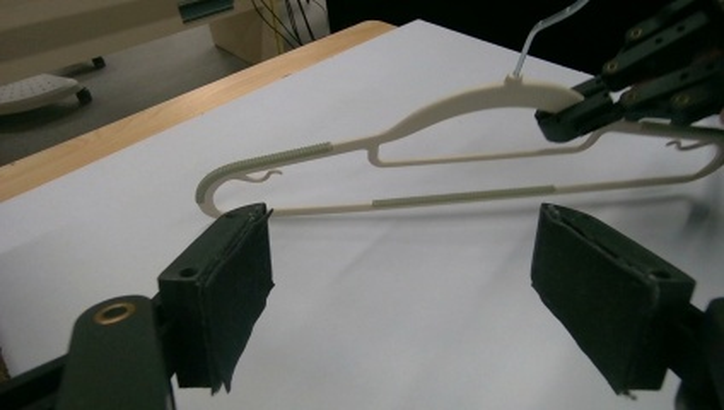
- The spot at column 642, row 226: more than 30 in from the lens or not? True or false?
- false
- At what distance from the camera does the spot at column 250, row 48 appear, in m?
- about 1.742 m
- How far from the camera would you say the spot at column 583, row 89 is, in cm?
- about 21.7 cm
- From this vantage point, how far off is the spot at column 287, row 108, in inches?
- about 16.5 in
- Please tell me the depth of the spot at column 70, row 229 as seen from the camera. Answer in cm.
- about 29.7 cm
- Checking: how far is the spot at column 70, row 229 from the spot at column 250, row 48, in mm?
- about 1658 mm
